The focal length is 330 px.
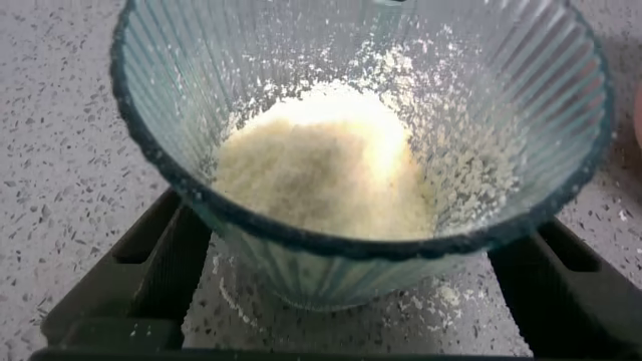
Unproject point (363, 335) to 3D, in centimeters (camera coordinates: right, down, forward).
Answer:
(2.0, 6.2, 12.9)

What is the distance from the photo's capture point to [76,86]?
188 millimetres

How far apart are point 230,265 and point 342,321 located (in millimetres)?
53

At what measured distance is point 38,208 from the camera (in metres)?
0.150

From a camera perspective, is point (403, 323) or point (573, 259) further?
point (403, 323)

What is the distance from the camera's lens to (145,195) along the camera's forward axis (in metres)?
0.156

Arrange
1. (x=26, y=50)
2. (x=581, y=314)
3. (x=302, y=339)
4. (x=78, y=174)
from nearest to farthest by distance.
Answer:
(x=581, y=314) → (x=302, y=339) → (x=78, y=174) → (x=26, y=50)

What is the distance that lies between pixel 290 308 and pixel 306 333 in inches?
0.45

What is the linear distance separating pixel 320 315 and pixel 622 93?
0.756 feet

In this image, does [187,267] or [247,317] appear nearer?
[187,267]

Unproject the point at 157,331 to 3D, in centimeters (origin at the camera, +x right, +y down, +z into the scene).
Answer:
(-3.0, 2.9, 6.1)

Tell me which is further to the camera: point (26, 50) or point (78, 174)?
point (26, 50)

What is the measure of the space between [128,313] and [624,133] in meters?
0.252

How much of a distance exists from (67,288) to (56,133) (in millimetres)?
87

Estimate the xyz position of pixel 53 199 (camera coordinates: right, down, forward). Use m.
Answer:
(-0.124, 0.009, 0.153)

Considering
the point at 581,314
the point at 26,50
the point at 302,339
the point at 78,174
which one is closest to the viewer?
the point at 581,314

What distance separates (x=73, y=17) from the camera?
217mm

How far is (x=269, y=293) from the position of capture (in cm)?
13.5

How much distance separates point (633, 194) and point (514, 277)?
0.135m

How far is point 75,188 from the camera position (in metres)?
0.156

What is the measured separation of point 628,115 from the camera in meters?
0.192

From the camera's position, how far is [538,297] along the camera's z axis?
0.079 m

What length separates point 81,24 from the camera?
214mm
